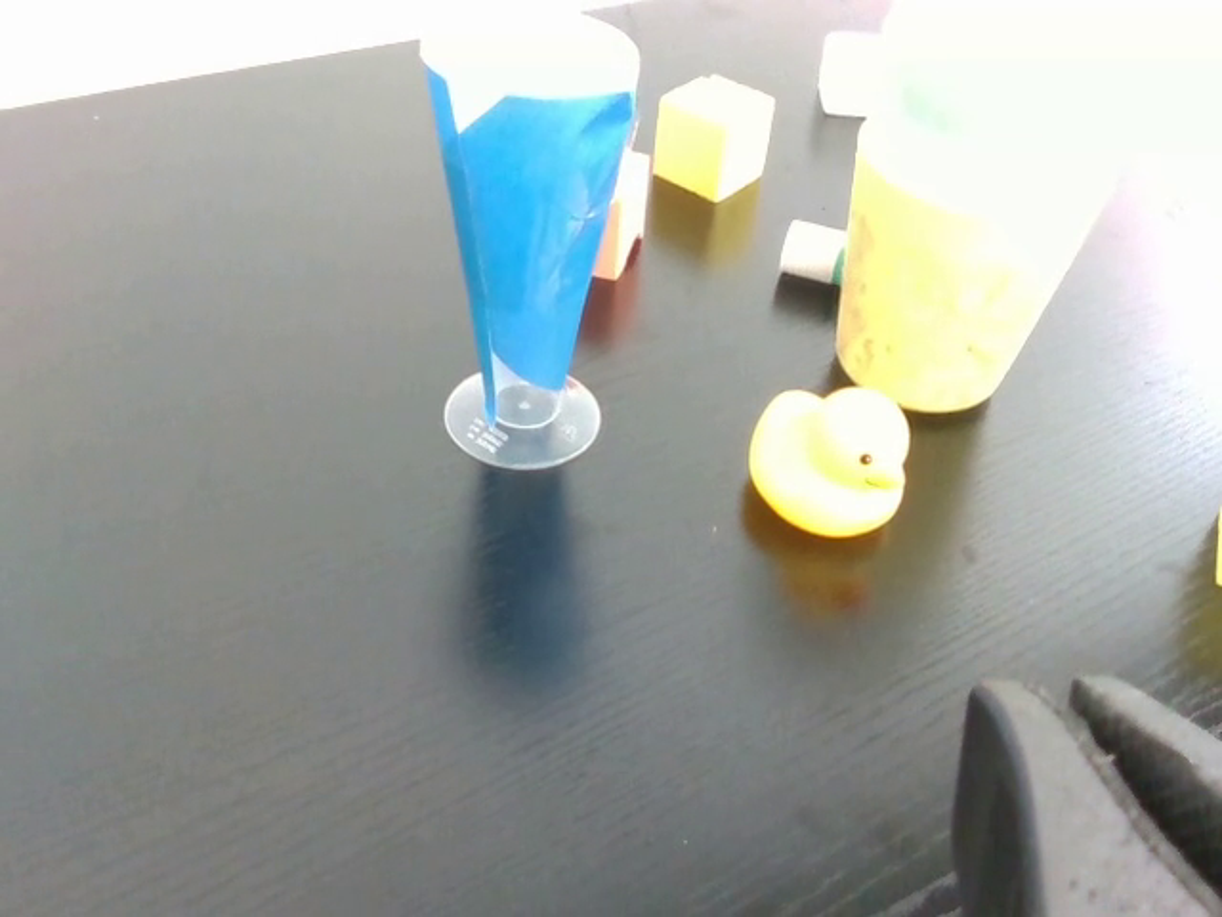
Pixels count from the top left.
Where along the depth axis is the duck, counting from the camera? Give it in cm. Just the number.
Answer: 35.2
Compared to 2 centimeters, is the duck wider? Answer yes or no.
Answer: yes
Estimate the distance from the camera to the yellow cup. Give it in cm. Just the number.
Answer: 38.0
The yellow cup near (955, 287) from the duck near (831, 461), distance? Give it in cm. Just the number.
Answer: 7.8
